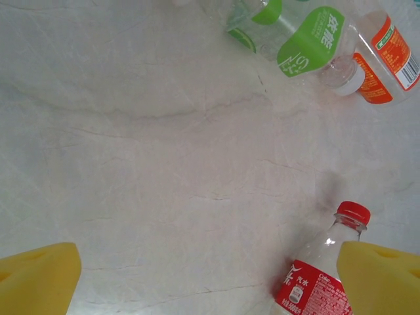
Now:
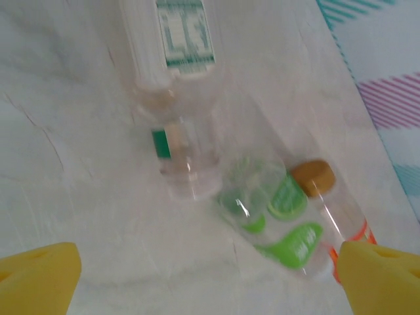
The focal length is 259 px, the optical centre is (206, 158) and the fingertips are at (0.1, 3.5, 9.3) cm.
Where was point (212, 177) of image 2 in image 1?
out of view
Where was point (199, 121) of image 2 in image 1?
out of view
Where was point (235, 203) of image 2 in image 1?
out of view
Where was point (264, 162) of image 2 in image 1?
out of view
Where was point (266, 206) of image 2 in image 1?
out of view
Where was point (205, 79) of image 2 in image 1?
out of view
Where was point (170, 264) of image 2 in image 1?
[202, 96]
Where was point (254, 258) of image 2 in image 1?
[282, 89]
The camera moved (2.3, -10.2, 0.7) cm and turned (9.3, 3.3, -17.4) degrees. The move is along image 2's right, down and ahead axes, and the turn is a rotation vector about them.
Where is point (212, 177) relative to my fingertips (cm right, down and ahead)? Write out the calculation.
Match in image 1: out of view, so can't triangulate
Depth by eye: about 16.5 cm
Right of the camera = (x - centre x) * depth / focal length = (212 - 206) * 16.5 / 259 = 0.4 cm
Down from the camera = (y - centre y) * depth / focal length = (177 - 158) * 16.5 / 259 = 1.2 cm
Offset = (right, down, depth) - fingertips = (0.4, 1.2, 16.5) - (0.1, 3.5, 9.3) = (0.3, -2.3, 7.2) cm
Would the fingertips close on that exact spot? no
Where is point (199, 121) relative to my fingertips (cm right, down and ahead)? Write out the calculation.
Match in image 1: out of view, so can't triangulate
Depth by eye: about 15.8 cm
Right of the camera = (x - centre x) * depth / focal length = (199 - 206) * 15.8 / 259 = -0.4 cm
Down from the camera = (y - centre y) * depth / focal length = (121 - 158) * 15.8 / 259 = -2.3 cm
Offset = (right, down, depth) - fingertips = (-0.4, -2.3, 15.8) - (0.1, 3.5, 9.3) = (-0.5, -5.8, 6.5) cm
Would the fingertips close on that exact spot? no
